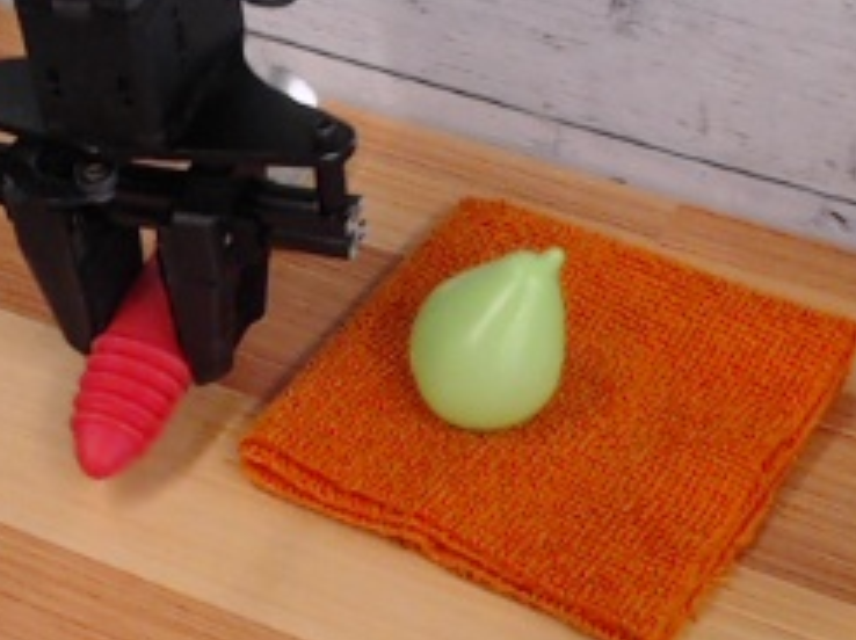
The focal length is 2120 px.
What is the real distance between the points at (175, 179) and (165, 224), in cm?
1.5
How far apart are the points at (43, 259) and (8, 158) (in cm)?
2.4
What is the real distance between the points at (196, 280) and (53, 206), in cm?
3.5
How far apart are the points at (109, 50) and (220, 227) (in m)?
0.045
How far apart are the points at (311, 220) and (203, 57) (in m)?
0.041
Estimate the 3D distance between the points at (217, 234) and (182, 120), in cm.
2.5
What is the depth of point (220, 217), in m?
0.438
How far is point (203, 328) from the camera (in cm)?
46.2
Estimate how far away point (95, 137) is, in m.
0.437
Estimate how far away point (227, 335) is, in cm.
46.2
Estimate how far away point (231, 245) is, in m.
0.444
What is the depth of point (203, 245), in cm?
44.2
